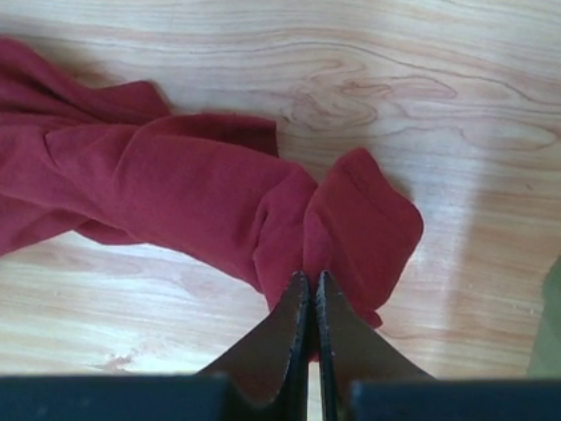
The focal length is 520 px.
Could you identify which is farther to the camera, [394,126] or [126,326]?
[126,326]

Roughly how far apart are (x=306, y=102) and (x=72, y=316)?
0.591 feet

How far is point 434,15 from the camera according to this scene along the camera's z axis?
0.23m

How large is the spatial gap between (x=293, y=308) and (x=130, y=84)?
0.18m

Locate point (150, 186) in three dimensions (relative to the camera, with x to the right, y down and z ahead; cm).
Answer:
(-5.4, -1.0, 21.9)

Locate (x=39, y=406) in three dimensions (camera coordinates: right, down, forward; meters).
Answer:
(-0.016, 0.013, 0.035)

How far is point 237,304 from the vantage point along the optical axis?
283 millimetres

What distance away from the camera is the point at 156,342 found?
298 mm

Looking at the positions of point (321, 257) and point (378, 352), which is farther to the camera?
point (321, 257)

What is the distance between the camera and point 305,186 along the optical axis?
0.21 meters

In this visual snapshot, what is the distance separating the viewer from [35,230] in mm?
259

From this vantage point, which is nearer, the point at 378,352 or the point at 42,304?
the point at 378,352

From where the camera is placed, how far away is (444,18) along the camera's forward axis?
0.23 metres

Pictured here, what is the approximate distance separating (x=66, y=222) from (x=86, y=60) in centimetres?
8.0

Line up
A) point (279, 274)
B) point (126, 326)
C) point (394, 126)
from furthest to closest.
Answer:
1. point (126, 326)
2. point (394, 126)
3. point (279, 274)

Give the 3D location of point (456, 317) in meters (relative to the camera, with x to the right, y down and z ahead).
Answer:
(0.092, 0.056, 0.264)

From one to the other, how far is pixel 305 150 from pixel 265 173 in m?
0.05

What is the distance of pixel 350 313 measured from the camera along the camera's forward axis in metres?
0.11

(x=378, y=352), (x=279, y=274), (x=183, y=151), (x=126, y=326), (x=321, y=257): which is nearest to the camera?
(x=378, y=352)

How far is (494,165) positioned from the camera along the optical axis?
0.789ft

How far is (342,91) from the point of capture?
0.24 m

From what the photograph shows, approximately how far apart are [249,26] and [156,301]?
6.05 inches

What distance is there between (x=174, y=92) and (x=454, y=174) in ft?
0.47
